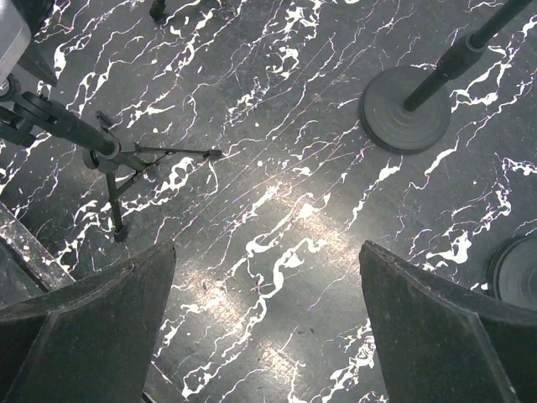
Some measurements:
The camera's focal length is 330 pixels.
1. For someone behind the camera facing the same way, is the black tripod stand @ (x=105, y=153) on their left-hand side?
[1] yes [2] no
1
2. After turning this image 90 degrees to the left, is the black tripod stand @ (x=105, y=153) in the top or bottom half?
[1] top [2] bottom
2
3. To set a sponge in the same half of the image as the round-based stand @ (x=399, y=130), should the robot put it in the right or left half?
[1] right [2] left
1
